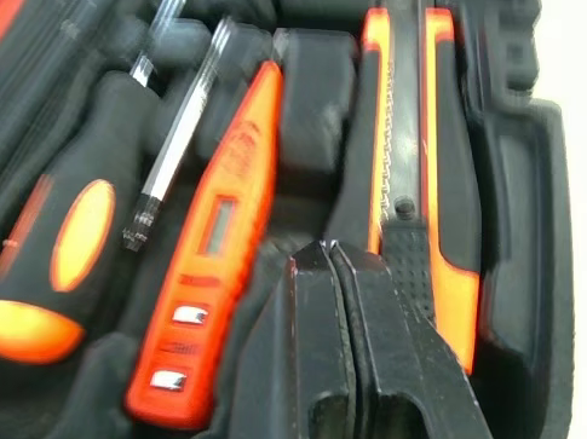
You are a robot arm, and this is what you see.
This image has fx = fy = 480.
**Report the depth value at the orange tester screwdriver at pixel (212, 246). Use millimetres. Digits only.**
114

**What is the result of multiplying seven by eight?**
Seven multiplied by eight equals fifty-six.

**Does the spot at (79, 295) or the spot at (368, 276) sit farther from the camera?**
spot at (79, 295)

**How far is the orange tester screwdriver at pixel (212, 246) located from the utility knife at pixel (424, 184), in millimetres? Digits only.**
54

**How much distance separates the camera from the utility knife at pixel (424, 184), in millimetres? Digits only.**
120

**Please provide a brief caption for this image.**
Gripper above an open tool case

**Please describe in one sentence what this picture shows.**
A dark gripper is positioned over a black molded tool case holding an orange voltage tester, a black-and-orange utility knife, and a tool with a black-and-orange handle.

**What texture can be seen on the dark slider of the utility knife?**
The slider is covered with small raised dots.

